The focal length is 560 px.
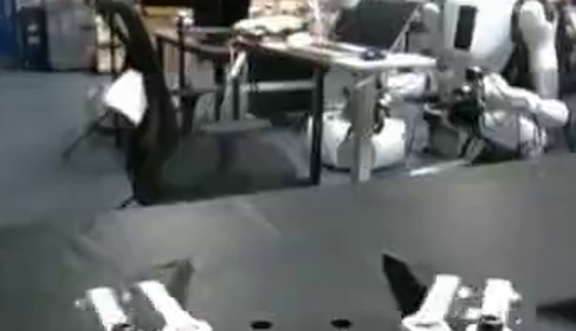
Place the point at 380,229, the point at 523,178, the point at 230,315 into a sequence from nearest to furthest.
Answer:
the point at 230,315
the point at 380,229
the point at 523,178

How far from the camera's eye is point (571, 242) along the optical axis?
569 mm

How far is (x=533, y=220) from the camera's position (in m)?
0.613

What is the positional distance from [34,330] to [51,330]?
0.013 m

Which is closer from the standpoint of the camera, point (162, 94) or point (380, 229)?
point (380, 229)

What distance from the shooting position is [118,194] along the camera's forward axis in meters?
2.801

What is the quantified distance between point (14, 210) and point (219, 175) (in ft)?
4.632

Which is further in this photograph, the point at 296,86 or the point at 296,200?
the point at 296,86

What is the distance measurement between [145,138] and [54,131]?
2.250 meters

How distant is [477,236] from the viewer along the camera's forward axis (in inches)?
22.66

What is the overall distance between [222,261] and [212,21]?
88.01 inches

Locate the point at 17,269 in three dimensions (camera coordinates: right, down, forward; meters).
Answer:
(-0.246, 0.094, 0.497)

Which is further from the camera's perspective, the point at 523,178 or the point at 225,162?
the point at 225,162

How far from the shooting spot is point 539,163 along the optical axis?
30.77 inches

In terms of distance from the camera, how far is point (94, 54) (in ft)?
18.834

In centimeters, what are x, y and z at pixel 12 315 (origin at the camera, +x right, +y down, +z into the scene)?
(-21.8, 11.8, 43.3)

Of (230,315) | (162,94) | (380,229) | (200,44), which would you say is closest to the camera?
(230,315)

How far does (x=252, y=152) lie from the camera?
71.84 inches

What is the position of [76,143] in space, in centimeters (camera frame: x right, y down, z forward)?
(-135.7, -14.1, 348.6)

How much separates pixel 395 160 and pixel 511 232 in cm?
255.1

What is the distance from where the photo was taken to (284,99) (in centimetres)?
409.1

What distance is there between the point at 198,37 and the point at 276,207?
2.078 m

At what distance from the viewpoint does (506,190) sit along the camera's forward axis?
0.694 metres
